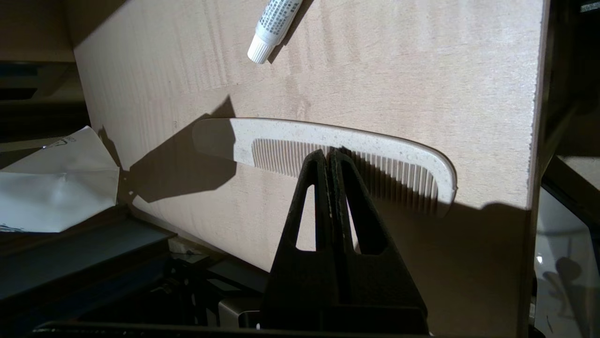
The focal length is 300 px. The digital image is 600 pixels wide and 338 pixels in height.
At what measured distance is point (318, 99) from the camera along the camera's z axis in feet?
0.42

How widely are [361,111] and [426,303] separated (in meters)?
0.08

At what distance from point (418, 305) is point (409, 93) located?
0.07 m

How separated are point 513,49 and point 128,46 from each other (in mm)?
282

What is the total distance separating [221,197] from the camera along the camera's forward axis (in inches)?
8.15

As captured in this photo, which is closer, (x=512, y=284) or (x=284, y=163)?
(x=512, y=284)

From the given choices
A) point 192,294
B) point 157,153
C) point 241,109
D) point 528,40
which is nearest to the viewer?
point 528,40

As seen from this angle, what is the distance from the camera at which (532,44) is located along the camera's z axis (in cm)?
7.6

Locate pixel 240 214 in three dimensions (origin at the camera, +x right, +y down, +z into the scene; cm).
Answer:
(-3.9, 2.8, 19.5)

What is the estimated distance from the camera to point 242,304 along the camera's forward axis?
17.41 inches

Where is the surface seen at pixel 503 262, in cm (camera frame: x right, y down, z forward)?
(6.4, 2.9, 9.4)

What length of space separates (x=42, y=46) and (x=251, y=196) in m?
0.36

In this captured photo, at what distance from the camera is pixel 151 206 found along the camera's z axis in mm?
313

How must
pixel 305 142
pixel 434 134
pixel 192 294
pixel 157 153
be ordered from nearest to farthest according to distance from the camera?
pixel 434 134, pixel 305 142, pixel 157 153, pixel 192 294

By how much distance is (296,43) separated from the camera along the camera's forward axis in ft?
0.42

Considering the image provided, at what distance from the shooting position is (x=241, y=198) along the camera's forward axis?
0.19m

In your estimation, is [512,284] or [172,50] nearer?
[512,284]

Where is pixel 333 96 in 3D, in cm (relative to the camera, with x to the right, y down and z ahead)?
(1.3, -3.0, 12.2)

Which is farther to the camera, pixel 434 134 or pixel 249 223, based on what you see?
pixel 249 223

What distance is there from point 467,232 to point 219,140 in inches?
5.66

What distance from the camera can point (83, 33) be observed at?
0.34 metres

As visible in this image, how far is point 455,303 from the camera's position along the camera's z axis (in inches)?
4.28

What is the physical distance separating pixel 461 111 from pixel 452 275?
5.8cm
